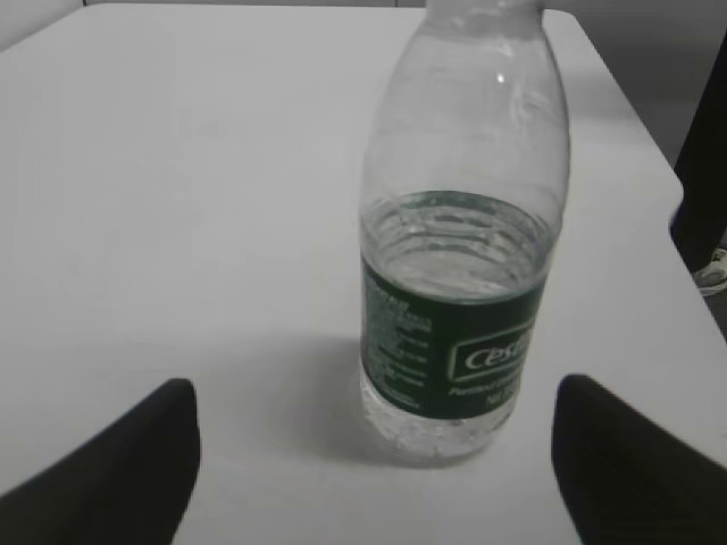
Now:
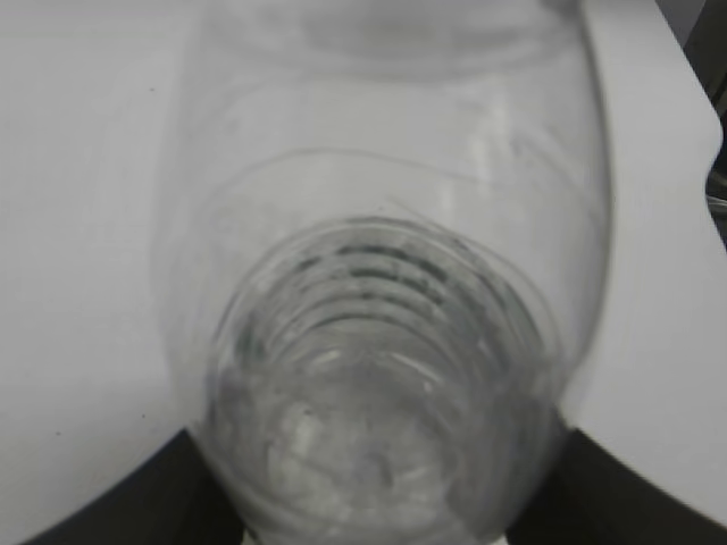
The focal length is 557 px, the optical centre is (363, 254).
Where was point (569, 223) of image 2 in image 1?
[570, 246]
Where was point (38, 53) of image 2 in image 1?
[175, 136]
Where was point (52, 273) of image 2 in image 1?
[200, 265]
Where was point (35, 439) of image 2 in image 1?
[198, 357]
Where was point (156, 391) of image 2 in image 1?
[278, 334]
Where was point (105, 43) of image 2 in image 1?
[223, 131]
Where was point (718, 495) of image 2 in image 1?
[680, 402]
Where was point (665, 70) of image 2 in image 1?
[640, 155]
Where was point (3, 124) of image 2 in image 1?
[155, 178]
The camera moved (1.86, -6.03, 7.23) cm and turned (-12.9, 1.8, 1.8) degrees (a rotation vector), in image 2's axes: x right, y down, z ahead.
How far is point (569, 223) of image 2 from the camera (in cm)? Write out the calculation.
Match in image 1: (570, 246)
Lens distortion: small
With the camera's turn undone = (570, 246) rotated by (12.9, -1.8, -1.8) degrees = (554, 112)
Parallax in y = 112 - 223 = -111 px
Pixels from centre = 112 - 254 = -142 px
Depth = (focal length * move down - pixels from centre * move ahead) / parallax = (557 * (-6.03) - (-142) * 7.23) / (-111) = (-3358.71 - (-1026.66)) / (-111) = -2332.05 / (-111) = 21.0 cm
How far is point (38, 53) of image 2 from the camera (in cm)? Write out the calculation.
Match in image 1: (175, 136)
Lens distortion: small
With the camera's turn undone = (175, 136) rotated by (12.9, -1.8, -1.8) degrees = (134, 1)
Parallax in x = 134 - 38 = 96 px
Pixels from centre = 134 - 363 = -229 px
Depth = (focal length * move right - pixels from centre * move ahead) / parallax = (557 * 1.86 - (-229) * 7.23) / 96 = (1036.02 - (-1655.67)) / 96 = 2691.69 / 96 = 28.0 cm
